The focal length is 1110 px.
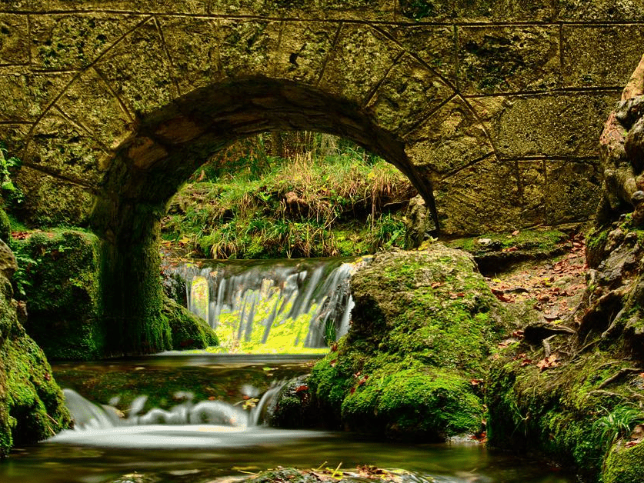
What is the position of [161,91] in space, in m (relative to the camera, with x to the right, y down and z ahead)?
(-1.27, -1.20, 8.80)

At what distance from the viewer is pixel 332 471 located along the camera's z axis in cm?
512

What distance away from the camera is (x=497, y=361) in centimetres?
656

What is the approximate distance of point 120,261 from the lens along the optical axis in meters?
10.3

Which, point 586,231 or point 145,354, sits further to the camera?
point 145,354

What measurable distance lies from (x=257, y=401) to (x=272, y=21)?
9.68 feet

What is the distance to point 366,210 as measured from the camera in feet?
54.2

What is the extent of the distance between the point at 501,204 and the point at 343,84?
158cm

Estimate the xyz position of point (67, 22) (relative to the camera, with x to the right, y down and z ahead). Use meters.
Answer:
(-2.03, -1.75, 8.86)

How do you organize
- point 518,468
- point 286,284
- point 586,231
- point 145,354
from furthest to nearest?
point 286,284, point 145,354, point 586,231, point 518,468

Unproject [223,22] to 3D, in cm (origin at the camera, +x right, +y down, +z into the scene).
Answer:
(-77, -173, 868)

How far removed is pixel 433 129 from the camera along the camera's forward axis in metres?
8.75

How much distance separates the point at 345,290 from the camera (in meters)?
12.3

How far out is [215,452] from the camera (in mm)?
6253

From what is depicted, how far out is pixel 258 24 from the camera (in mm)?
8649

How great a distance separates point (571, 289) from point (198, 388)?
282cm

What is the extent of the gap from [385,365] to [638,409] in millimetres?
2292

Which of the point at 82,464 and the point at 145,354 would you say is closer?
the point at 82,464

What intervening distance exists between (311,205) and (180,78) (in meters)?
7.91

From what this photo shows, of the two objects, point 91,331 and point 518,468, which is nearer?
point 518,468

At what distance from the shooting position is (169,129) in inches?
374

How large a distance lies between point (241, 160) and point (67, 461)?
43.5 ft

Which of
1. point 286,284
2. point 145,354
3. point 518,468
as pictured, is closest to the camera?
point 518,468
